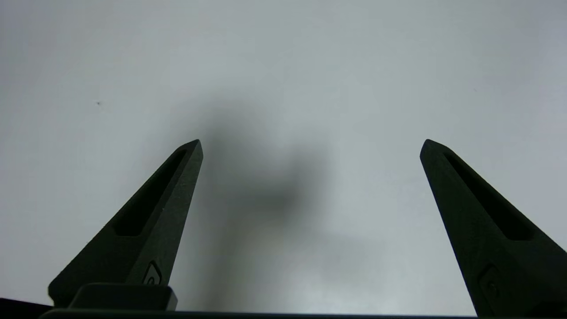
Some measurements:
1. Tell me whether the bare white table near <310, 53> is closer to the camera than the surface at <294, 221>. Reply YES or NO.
NO
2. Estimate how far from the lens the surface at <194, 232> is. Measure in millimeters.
275 mm
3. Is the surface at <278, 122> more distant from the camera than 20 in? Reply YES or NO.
NO
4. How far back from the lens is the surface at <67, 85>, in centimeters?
31 cm
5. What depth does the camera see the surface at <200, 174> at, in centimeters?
29 cm
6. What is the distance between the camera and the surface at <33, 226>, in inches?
11 in
